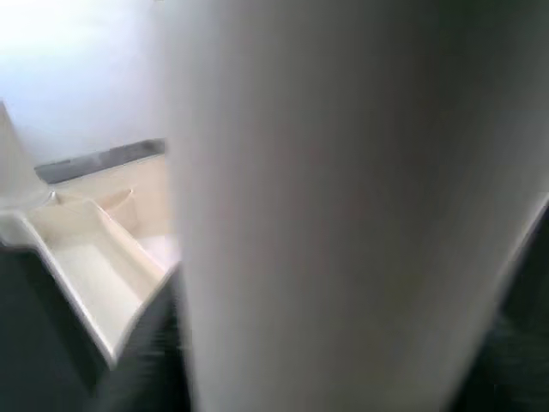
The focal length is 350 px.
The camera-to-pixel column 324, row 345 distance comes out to 2 in.
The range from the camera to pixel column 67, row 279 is 10 in.
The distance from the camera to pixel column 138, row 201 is 14 in.
